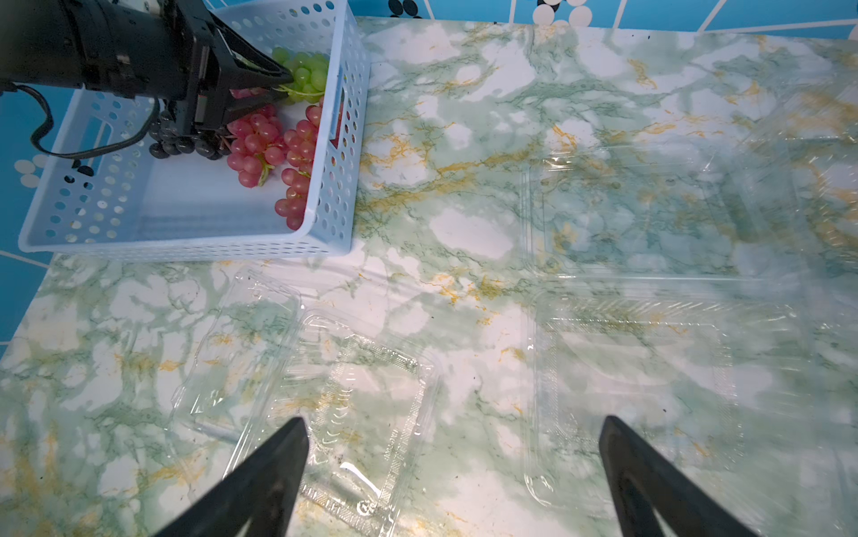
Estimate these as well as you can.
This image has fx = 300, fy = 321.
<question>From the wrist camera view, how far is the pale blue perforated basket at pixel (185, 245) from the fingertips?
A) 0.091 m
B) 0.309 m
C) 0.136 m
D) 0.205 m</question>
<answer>B</answer>
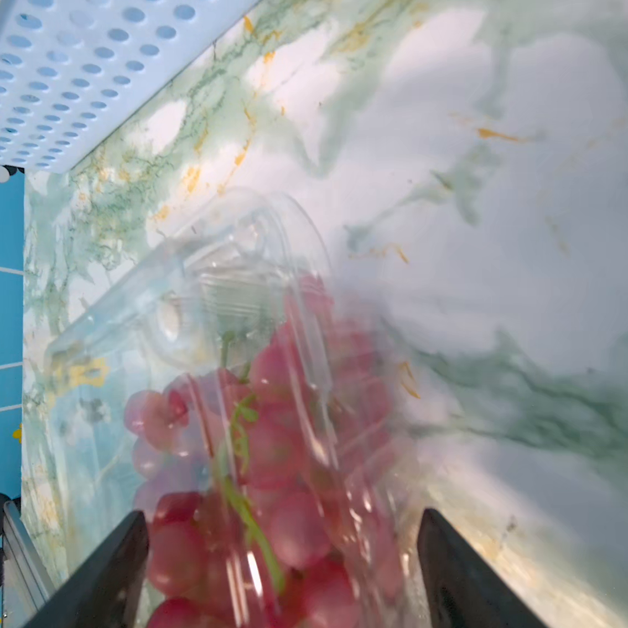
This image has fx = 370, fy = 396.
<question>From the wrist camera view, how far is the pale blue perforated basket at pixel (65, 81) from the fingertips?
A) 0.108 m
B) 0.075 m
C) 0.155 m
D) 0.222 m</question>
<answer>D</answer>
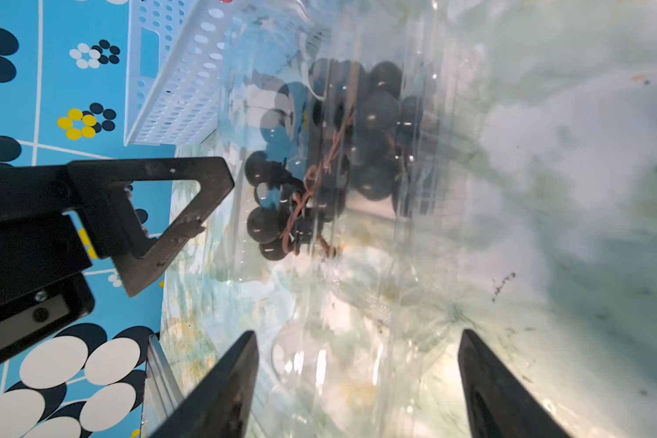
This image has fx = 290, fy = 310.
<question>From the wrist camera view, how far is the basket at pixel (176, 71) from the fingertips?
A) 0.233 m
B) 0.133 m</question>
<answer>A</answer>
